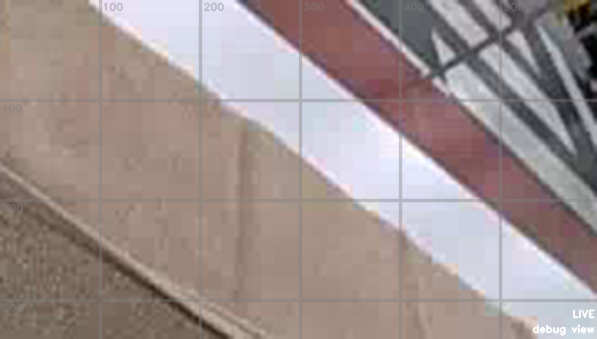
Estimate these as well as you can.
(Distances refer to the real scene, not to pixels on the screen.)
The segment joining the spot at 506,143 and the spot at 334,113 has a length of 4.09 m.
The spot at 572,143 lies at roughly 6.15 m from the camera.
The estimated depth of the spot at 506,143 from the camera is 4.55 m.
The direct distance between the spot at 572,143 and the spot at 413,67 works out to 2.81 m.
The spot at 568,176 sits 5.41 m from the camera.
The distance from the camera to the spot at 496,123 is 4.61 m.
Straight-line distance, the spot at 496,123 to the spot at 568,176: 1.11 m.
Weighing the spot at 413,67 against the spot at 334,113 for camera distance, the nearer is the spot at 334,113.
